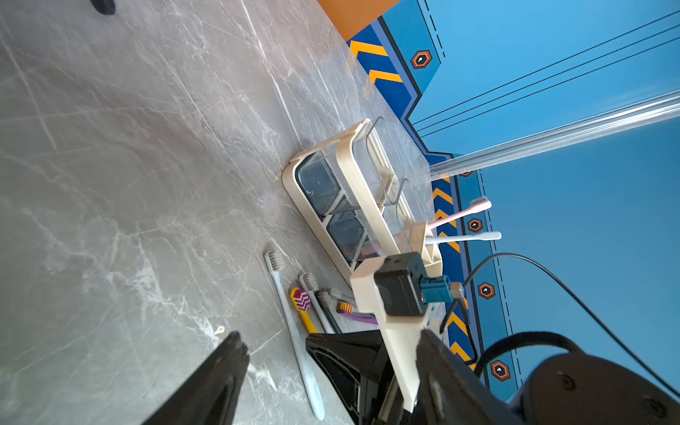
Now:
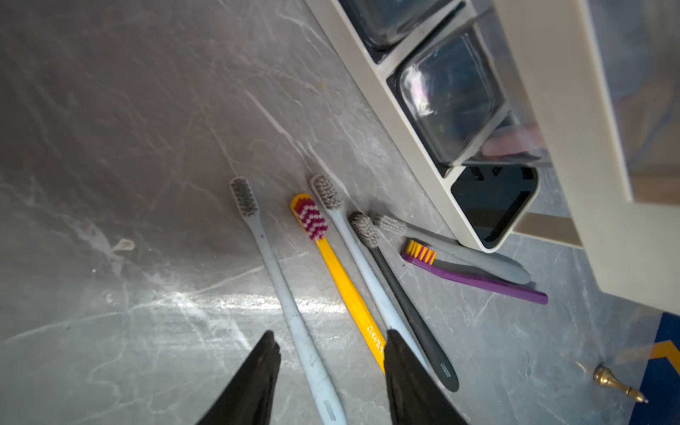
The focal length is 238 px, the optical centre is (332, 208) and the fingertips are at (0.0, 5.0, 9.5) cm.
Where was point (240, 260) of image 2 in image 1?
[270, 328]
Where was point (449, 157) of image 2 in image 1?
[350, 257]
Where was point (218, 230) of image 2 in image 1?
[261, 313]
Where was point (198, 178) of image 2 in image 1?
[253, 284]
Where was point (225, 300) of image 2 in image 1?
[265, 359]
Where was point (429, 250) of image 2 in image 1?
[349, 306]
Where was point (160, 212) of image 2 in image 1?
[236, 306]
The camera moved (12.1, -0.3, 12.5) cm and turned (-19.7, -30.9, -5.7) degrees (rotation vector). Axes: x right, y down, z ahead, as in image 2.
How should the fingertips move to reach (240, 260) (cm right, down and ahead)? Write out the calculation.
Same point in image 1: (270, 328)
Lens distortion: small
Corrected for the turn = (270, 328) rotated by (19.7, 30.9, 5.7) degrees = (396, 236)
Parallax in x = 396 − 240 = 156 px
Pixels from centre = 396 − 332 = 64 px
Depth = (focal length × move right − pixels from centre × move ahead) ÷ parallax = (238 × 12.1 − 64 × 12.5) ÷ 156 = (2879.8 − 800) ÷ 156 = 2079.8 ÷ 156 = 13.3 cm
Right of the camera ≈ -5.1 cm
Down from the camera ≈ 2.7 cm
From the fingertips = (right, down, depth) − fingertips = (-5.1, 2.7, 13.3) − (0.0, 5.0, 9.5) = (-5.1, -2.3, 3.8) cm
Between the fingers? no
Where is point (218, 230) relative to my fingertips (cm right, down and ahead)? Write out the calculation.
Same point in image 1: (261, 313)
Lens distortion: small
Corrected for the turn = (261, 313) rotated by (19.7, 30.9, 5.7) degrees = (389, 222)
Parallax in x = 389 − 218 = 171 px
Pixels from centre = 389 − 332 = 57 px
Depth = (focal length × move right − pixels from centre × move ahead) ÷ parallax = (238 × 12.1 − 57 × 12.5) ÷ 171 = (2879.8 − 712.5) ÷ 171 = 2167.3 ÷ 171 = 12.7 cm
Right of the camera = (x − centre x) × depth ÷ focal length = (218 − 332) × 12.7 ÷ 238 = -6.1 cm
Down from the camera = (y − centre y) × depth ÷ focal length = (230 − 208) × 12.7 ÷ 238 = 1.2 cm
From the fingertips = (right, down, depth) − fingertips = (-6.1, 1.2, 12.7) − (0.0, 5.0, 9.5) = (-6.1, -3.8, 3.2) cm
Between the fingers? no
